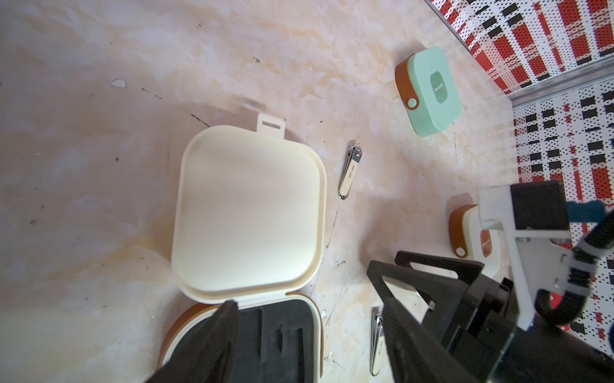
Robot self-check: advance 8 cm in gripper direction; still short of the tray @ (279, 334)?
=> No
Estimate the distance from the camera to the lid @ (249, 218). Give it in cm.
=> 14.8
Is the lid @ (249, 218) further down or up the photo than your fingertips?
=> Up
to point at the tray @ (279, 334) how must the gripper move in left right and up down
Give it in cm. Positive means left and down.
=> (+2.2, +7.1)
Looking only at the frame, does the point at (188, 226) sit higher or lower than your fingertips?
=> Higher
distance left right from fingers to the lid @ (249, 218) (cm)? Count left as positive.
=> +4.2
